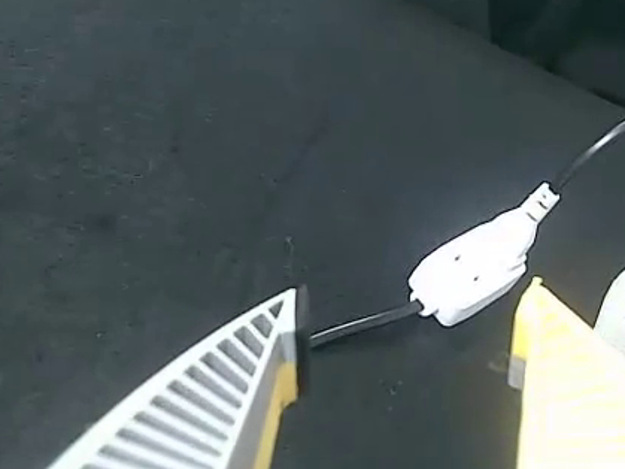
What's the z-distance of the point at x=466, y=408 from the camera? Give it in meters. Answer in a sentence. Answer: The camera sees the point at x=466, y=408 at a depth of 0.269 meters.
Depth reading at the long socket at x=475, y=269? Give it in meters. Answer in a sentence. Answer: The camera sees the long socket at x=475, y=269 at a depth of 0.286 meters.
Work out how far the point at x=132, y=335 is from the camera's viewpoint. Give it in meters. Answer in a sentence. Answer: From where the picture was taken, the point at x=132, y=335 is about 0.249 meters away.
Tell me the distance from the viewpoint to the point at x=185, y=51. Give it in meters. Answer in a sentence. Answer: The point at x=185, y=51 appears at a camera distance of 0.344 meters.
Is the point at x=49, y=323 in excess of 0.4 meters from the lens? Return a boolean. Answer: False
